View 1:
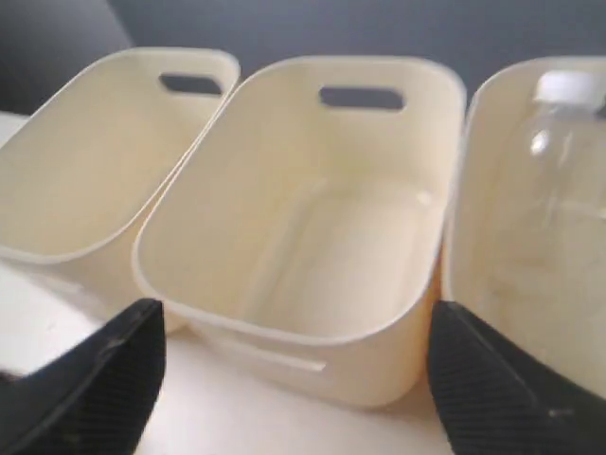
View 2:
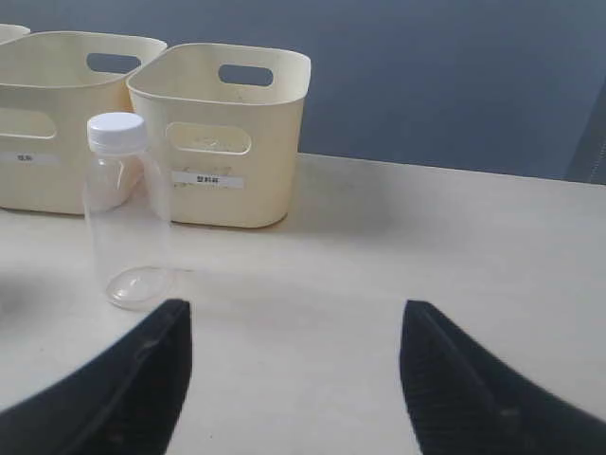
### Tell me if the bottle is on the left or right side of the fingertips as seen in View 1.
right

